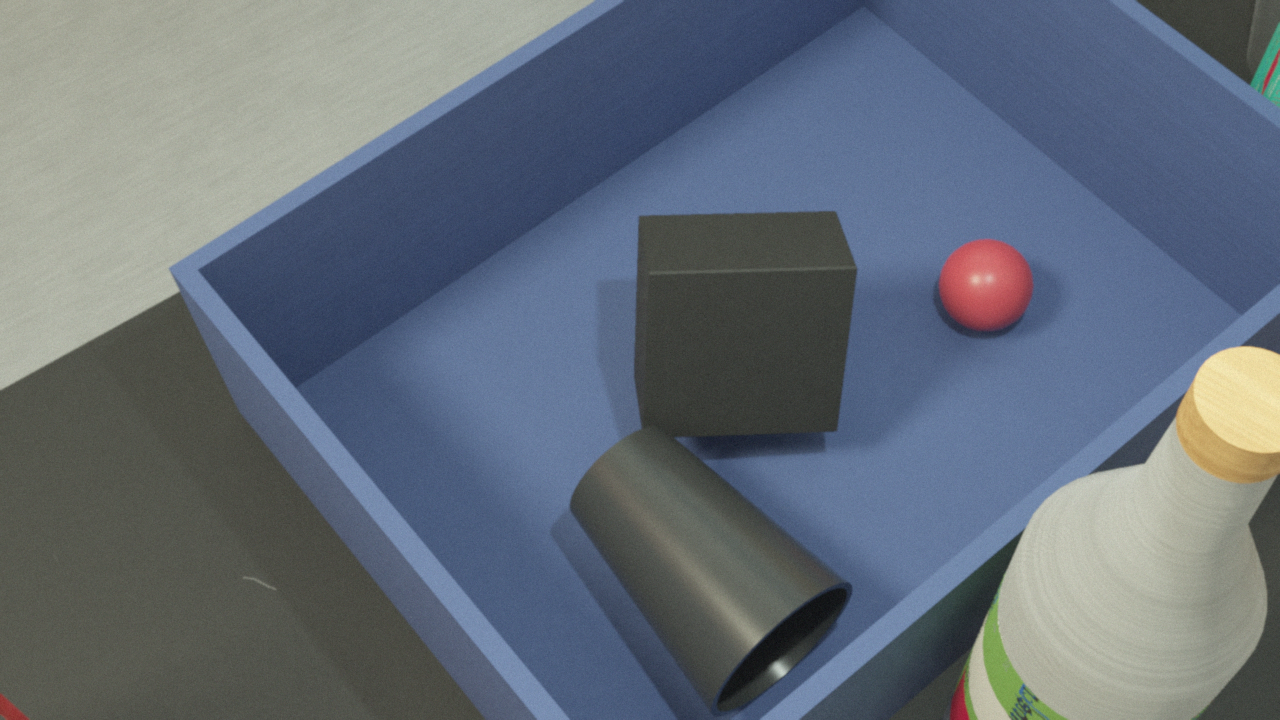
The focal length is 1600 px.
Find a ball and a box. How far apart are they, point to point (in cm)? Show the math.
Ball: pixel (986, 285), depth: about 72.4 cm
Box: pixel (742, 322), depth: about 65.9 cm
Gap in the image plane: about 11.6 cm
Depth gap = 72.4 - 65.9 = 6.5 cm
Distance = sqrt(gap in the image plane^2 + depth gap^2) = sqrt(11.6^2 + 6.5^2) = 13.3 cm
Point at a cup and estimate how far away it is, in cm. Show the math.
Position in the image: (706, 568)
Edges: (594, 462), (796, 664)
Span in the image = sqrt((796 - 594)^2 + (664 - 462)^2) = 286 px
Physical span: about 12.1 cm
Distance = focal length * physical span / span in the image = 1600 * 12.1 / 286 = 67.7 cm
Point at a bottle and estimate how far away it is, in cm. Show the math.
Position in the image: (1140, 571)
Edges: (1040, 506), (1266, 605)
Span in the image = sqrt((1266 - 1040)^2 + (605 - 506)^2) = 247 px
Physical span: about 7.1 cm
Distance = focal length * physical span / span in the image = 1600 * 7.1 / 247 = 46.0 cm
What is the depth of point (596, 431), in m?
0.735
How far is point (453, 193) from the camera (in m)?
0.727
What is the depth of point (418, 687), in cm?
67.8
